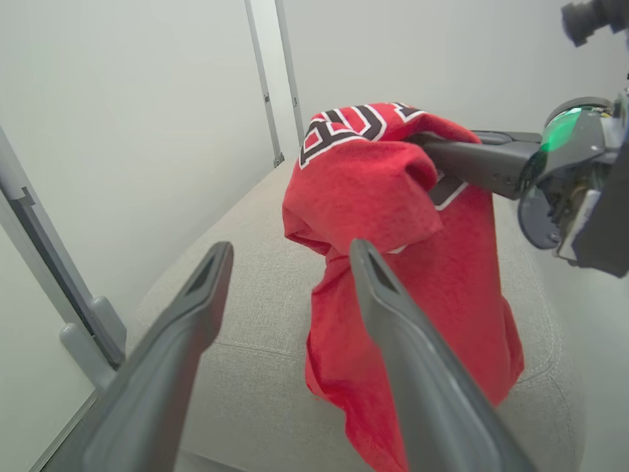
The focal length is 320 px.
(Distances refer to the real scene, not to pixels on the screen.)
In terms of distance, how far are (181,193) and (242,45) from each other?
657 millimetres

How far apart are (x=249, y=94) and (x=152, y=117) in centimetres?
54.0

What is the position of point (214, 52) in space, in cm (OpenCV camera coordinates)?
(-32.4, -59.8, 100.0)

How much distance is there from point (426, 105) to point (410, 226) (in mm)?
1219

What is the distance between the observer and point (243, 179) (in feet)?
3.96

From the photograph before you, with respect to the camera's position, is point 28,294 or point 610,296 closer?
point 28,294

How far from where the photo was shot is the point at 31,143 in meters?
0.52

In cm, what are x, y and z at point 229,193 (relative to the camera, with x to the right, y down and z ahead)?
(-29.9, -15.3, 111.4)

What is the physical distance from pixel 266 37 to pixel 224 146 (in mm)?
544

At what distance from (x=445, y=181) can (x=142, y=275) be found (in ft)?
2.55

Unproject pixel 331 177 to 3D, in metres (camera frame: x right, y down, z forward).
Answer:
(0.009, -0.029, 0.157)

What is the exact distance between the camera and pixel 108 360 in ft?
2.25

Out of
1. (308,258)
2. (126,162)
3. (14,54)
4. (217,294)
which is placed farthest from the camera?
(126,162)

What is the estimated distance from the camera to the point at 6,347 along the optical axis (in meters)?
0.48

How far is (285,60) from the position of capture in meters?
1.29

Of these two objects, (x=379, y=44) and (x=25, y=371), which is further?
(x=379, y=44)

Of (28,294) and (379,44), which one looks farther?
(379,44)

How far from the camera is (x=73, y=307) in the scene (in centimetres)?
60.7

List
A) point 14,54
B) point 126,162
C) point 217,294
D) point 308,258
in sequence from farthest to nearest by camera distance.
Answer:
point 126,162
point 14,54
point 308,258
point 217,294

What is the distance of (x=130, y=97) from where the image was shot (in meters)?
0.71

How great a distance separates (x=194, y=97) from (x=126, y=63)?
0.25 metres

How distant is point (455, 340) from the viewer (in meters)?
0.19

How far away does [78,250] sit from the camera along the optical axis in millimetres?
610
